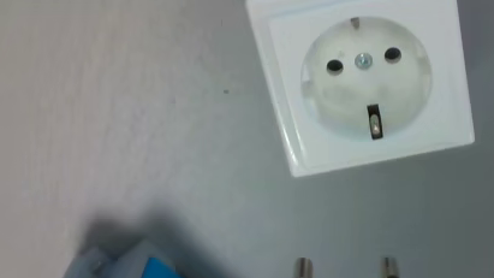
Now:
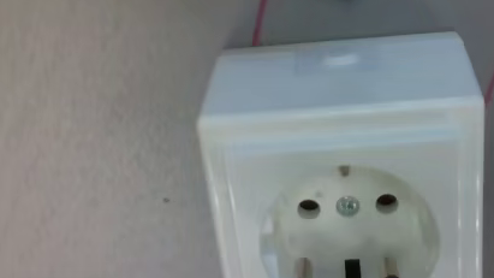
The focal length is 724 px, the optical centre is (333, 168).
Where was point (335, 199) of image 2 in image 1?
[354, 56]
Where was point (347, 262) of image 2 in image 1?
[369, 108]
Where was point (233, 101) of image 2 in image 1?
out of view
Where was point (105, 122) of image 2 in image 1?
[173, 33]
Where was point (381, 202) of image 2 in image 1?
[389, 57]
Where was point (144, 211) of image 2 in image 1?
[210, 102]
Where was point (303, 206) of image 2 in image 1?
[330, 67]
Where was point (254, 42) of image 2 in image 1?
out of view
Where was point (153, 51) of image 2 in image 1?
out of view
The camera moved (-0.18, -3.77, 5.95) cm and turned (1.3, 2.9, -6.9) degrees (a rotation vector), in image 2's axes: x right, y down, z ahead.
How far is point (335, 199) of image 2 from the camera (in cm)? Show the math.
Match in image 1: (354, 56)
Lens distortion: small
Without the rotation = (354, 56) rotated by (-1.3, -2.9, 6.9) degrees = (330, 74)
Shift in y = 74 − 199 = -125 px
Pixels from centre = 74 − 168 = -94 px
Depth = (focal length × move down − pixels from centre × move ahead) ÷ shift = (724 × (-3.77) − (-94) × 5.95) ÷ (-125) = (-2729.48 − (-559.3)) ÷ (-125) = -2170.18 ÷ (-125) = 17.4 cm
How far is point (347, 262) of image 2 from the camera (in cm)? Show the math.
Match in image 1: (369, 108)
Lens distortion: small
Without the rotation = (369, 108) rotated by (-1.3, -2.9, 6.9) degrees = (338, 127)
Shift in y = 127 − 262 = -135 px
Pixels from centre = 127 − 168 = -41 px
Depth = (focal length × move down − pixels from centre × move ahead) ÷ shift = (724 × (-3.77) − (-41) × 5.95) ÷ (-135) = (-2729.48 − (-243.95)) ÷ (-135) = -2485.53 ÷ (-135) = 18.4 cm
